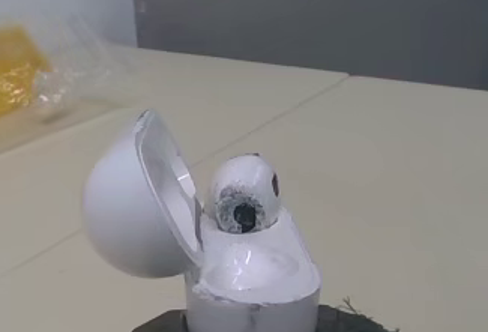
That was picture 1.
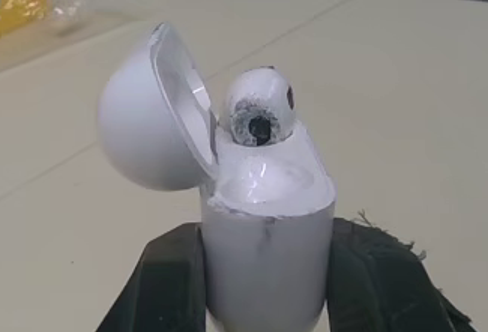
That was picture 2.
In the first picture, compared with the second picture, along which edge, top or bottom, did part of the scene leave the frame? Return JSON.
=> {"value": "bottom"}
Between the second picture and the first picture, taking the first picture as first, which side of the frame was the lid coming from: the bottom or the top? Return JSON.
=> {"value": "the bottom"}
